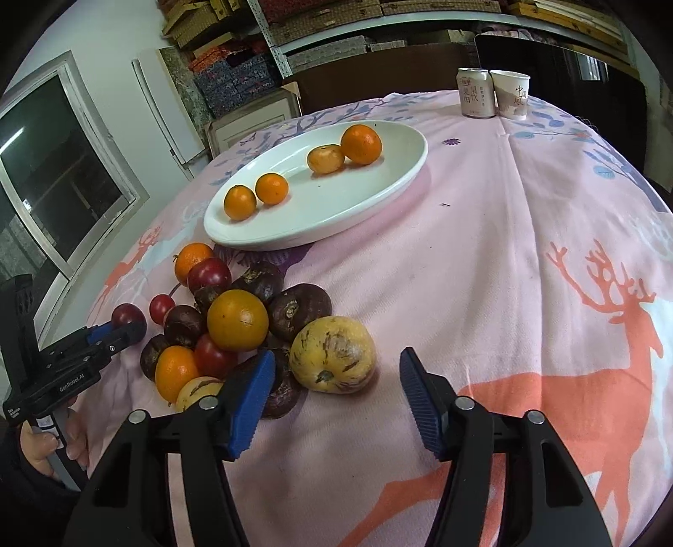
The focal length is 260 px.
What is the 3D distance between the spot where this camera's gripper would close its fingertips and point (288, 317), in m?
0.04

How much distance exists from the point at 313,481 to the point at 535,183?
28.9 cm

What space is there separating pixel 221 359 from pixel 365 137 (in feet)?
0.81

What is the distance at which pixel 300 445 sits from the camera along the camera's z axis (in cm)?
11.3

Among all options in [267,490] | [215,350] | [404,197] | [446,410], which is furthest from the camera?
[404,197]

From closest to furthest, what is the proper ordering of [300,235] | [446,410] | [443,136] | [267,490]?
[446,410] < [267,490] < [300,235] < [443,136]

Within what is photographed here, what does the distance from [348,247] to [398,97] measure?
52.5 cm

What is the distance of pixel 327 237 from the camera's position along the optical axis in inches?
8.47

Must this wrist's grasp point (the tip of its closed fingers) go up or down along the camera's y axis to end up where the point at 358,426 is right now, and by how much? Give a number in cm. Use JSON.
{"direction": "down", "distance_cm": 3.1}

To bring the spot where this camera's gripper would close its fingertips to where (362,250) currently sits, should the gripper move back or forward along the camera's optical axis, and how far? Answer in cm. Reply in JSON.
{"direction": "forward", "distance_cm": 6.3}

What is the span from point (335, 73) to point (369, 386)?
1.31 meters

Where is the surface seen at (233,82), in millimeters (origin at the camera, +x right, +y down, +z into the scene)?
(-615, -1202, 1074)

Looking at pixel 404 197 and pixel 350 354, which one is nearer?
pixel 350 354

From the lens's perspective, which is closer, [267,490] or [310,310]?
[267,490]

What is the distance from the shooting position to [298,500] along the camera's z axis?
9.2 cm

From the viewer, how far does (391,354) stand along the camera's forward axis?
0.14 metres

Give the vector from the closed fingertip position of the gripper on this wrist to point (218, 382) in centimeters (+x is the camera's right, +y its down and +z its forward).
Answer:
(-7.0, 1.9, 0.2)

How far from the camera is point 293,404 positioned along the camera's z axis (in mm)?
124

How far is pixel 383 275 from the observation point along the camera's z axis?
0.567 ft

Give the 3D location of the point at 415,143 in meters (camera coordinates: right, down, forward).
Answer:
(0.080, -0.148, 0.231)

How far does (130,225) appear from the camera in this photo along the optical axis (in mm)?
979

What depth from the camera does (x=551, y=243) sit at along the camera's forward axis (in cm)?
13.8

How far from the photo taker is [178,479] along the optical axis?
109 millimetres

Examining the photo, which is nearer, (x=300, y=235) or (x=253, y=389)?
(x=253, y=389)

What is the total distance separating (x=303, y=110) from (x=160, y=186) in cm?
87.3

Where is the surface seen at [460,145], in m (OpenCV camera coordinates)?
(0.154, -0.177, 0.265)

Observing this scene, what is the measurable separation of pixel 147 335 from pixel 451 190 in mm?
334
